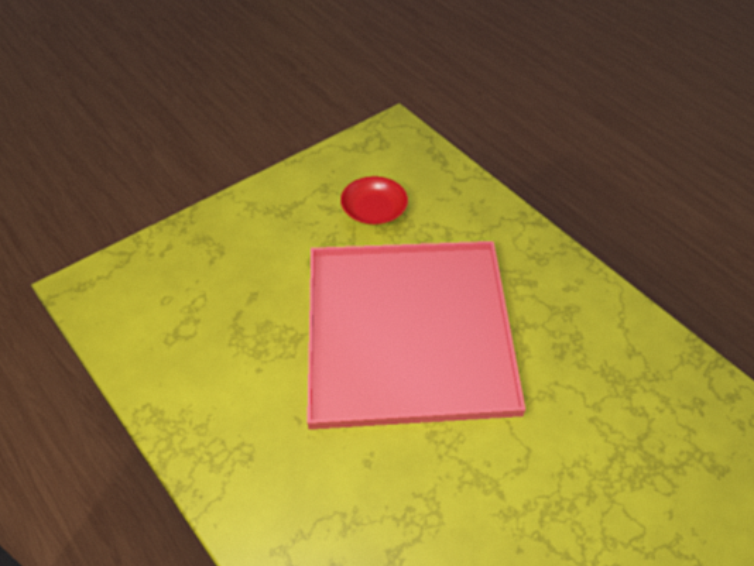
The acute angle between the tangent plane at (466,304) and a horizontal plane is 0 deg.
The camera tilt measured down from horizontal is 52 deg.
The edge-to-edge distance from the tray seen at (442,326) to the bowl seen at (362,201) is 33mm.
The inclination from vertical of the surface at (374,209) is 90 deg.
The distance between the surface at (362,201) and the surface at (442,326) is 222mm.
